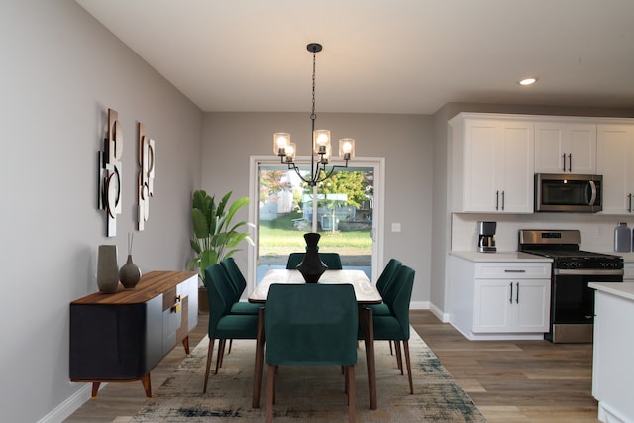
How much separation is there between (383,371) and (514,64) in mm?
2790

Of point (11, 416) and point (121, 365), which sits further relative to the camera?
point (121, 365)

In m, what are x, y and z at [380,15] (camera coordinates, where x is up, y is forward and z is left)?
(1.27, 2.74, -0.41)

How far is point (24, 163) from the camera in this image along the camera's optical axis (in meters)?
2.19

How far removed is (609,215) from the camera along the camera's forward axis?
16.2 feet

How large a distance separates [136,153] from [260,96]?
171 centimetres

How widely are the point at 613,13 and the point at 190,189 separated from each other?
427 cm

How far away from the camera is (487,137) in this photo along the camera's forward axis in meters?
4.53

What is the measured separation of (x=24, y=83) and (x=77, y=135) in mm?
503

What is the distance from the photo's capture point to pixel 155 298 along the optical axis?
2768mm

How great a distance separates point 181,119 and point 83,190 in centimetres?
214

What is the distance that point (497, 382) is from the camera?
3225 millimetres

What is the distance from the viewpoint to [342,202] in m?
5.67

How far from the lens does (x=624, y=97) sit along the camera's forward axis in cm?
455

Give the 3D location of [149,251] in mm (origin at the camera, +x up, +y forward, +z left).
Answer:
(-357, 3812, 1513)

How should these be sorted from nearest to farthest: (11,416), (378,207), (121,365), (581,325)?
(11,416) < (121,365) < (581,325) < (378,207)

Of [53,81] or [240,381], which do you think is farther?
[240,381]

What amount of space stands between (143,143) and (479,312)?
3528 millimetres

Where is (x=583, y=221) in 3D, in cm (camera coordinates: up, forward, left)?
(-12, 494, -311)

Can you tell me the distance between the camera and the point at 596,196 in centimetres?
454

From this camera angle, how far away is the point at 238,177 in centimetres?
551

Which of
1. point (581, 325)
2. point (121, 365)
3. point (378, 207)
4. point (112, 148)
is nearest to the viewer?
point (121, 365)
